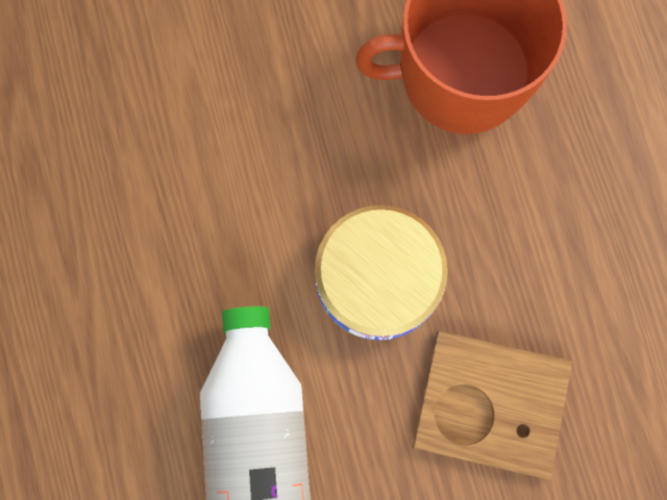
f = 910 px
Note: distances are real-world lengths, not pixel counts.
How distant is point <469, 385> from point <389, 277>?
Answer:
0.09 metres.
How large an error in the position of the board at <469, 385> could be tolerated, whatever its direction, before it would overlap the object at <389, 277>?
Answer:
0.01 metres.
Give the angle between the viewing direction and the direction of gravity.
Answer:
11 deg.
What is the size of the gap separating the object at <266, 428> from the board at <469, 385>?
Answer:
0.07 metres.
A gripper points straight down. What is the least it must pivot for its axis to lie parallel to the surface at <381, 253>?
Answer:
90 deg.
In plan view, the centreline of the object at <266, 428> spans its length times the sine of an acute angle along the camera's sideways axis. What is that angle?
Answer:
6 deg.
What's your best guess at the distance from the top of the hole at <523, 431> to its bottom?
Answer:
0.01 metres.
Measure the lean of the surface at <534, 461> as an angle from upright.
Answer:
90 deg.
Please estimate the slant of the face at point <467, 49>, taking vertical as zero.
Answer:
90 deg.
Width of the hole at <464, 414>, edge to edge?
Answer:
0.04 metres.
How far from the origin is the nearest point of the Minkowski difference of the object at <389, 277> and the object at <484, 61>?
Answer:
0.07 metres.
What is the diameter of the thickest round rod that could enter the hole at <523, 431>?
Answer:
0.01 metres.
